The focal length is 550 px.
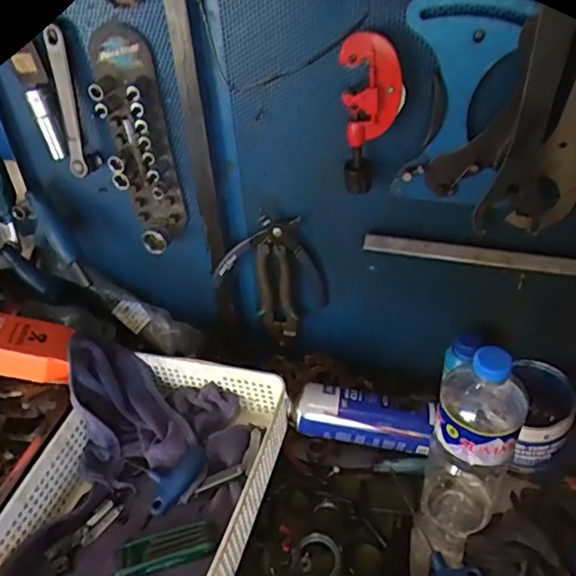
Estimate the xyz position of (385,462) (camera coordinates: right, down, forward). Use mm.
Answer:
(120, 215, 673)

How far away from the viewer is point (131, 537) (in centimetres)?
60.8

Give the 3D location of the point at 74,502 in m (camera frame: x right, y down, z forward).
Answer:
(-0.254, 0.255, 0.652)

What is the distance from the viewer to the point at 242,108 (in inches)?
22.74

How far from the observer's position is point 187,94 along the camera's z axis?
56.2cm

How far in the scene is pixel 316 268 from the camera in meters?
0.679

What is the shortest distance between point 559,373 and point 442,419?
0.252m

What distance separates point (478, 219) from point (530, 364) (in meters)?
0.228

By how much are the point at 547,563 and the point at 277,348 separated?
0.406 meters

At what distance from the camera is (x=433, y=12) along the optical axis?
1.543ft

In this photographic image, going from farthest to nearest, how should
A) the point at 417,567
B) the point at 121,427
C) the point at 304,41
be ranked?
the point at 121,427 → the point at 417,567 → the point at 304,41

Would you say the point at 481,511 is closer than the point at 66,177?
Yes

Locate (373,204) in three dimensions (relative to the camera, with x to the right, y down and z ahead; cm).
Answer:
(9.0, -8.9, 58.0)

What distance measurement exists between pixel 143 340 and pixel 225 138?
36.7 centimetres

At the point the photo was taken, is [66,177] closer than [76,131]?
No

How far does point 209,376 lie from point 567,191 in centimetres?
45.6

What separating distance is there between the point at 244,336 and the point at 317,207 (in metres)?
0.252

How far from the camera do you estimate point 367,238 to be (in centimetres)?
61.5

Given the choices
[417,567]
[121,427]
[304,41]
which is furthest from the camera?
[121,427]

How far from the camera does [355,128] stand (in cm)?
53.4

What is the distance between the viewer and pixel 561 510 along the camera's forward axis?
23.24 inches

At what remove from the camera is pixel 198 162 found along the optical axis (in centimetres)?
60.5
